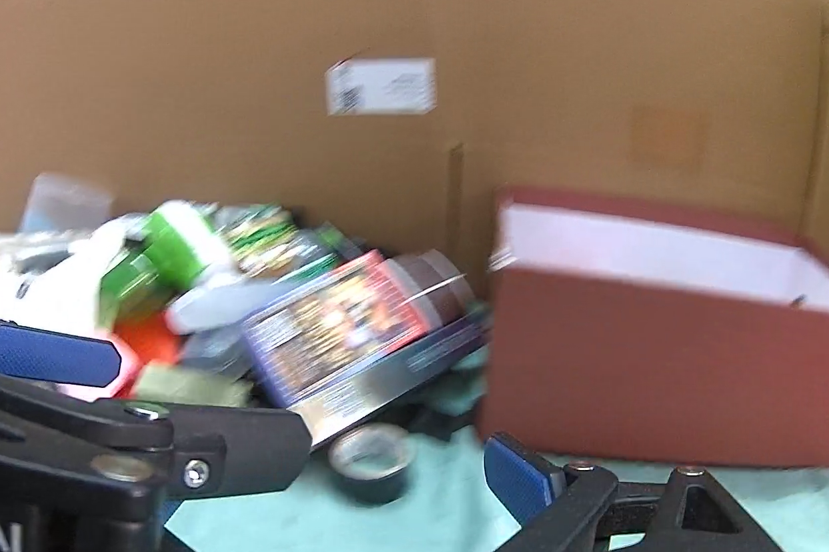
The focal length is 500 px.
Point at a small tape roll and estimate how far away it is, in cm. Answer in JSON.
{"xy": [369, 457], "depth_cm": 22.9}
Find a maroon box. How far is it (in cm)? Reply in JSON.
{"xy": [653, 331], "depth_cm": 19.9}
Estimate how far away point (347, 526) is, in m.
0.212
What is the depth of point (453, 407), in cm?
28.5
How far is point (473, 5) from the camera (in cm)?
30.2
